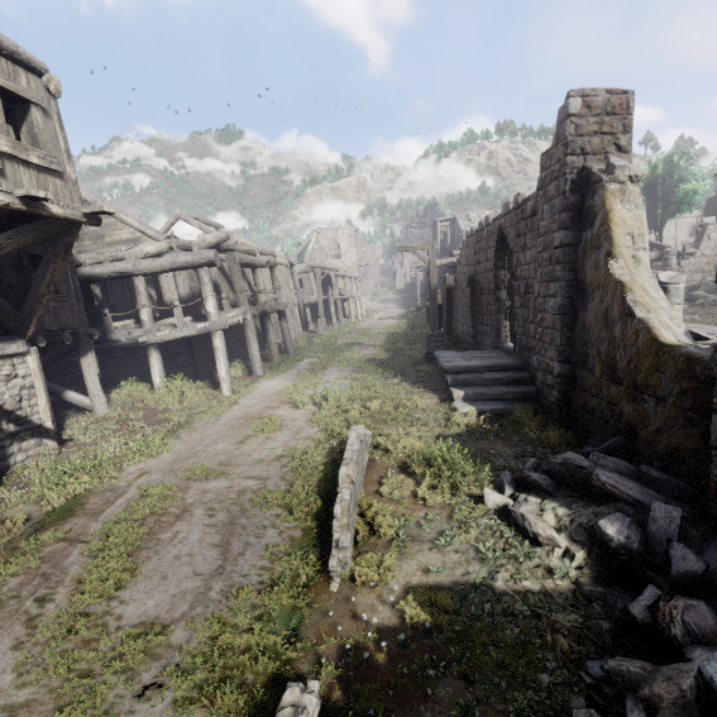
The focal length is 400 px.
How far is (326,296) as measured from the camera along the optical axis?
36290mm

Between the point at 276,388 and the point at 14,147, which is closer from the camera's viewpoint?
the point at 14,147

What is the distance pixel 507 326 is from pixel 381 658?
12481 mm

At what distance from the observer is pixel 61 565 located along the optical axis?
5611 mm

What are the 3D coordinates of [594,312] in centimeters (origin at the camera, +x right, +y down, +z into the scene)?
(464, -89, 803)

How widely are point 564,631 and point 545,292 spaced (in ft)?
23.8

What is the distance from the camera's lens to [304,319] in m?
32.5

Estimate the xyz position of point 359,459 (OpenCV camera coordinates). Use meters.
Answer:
(0.02, 1.80, 7.21)

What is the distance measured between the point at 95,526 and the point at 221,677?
3.82 m

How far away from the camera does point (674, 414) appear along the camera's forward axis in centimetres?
593

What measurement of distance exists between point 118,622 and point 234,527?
1.81 m

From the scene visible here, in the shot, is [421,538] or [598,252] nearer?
[421,538]

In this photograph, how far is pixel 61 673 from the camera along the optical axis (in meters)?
4.11

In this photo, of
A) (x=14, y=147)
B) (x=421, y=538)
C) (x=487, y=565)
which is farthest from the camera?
(x=14, y=147)

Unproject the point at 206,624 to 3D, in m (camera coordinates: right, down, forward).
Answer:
(-1.68, 2.94, 4.45)

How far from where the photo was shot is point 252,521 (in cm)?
629

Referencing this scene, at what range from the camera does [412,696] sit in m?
3.91

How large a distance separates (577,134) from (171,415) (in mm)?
12251

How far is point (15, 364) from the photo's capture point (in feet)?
30.8

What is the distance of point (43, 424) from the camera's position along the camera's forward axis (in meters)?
9.97

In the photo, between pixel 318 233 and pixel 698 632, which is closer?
pixel 698 632

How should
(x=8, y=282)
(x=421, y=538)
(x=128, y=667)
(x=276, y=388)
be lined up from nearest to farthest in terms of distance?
1. (x=128, y=667)
2. (x=421, y=538)
3. (x=8, y=282)
4. (x=276, y=388)

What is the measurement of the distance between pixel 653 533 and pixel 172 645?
578 cm
